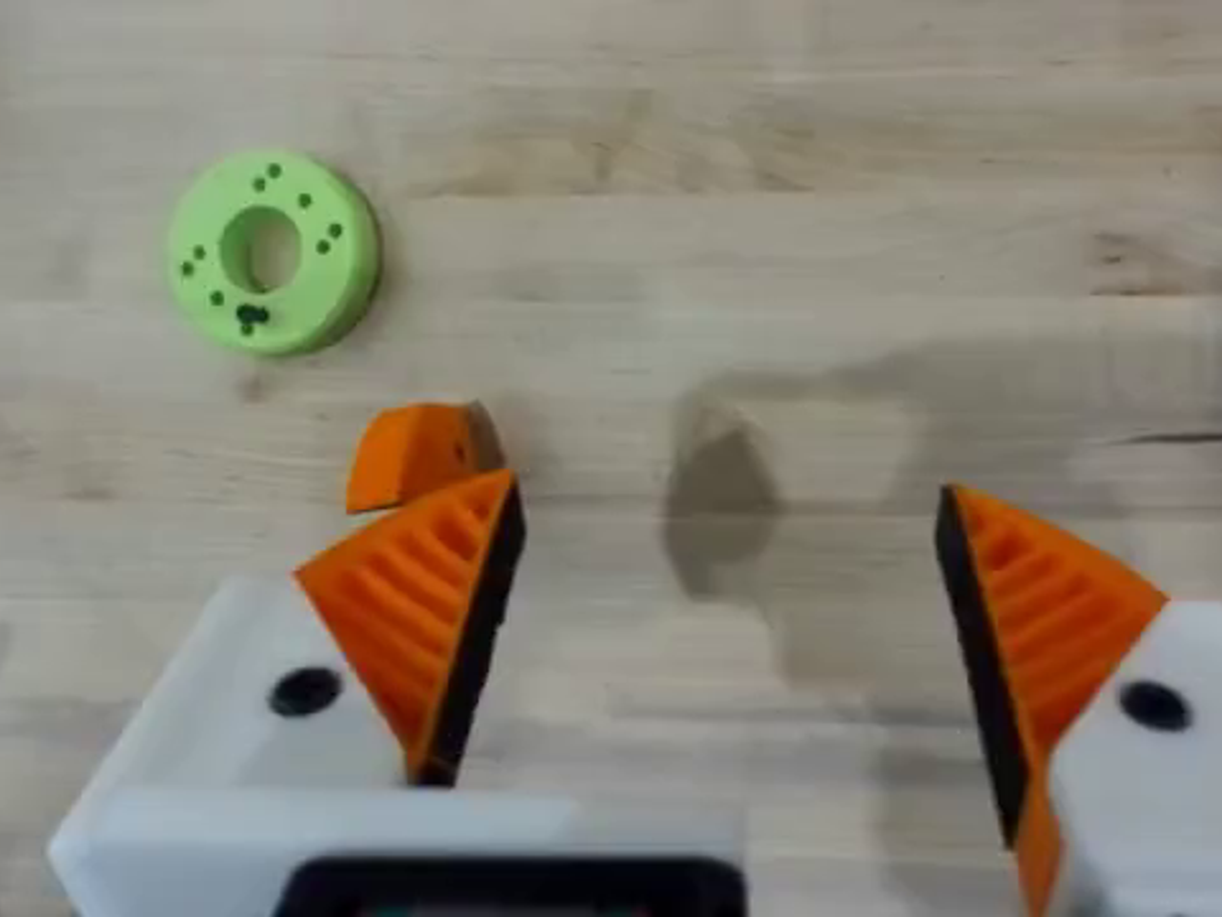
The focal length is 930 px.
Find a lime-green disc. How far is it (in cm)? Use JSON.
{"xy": [266, 187], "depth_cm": 40.3}
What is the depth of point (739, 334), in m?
0.398
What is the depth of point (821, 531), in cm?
39.4
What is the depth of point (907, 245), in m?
0.390
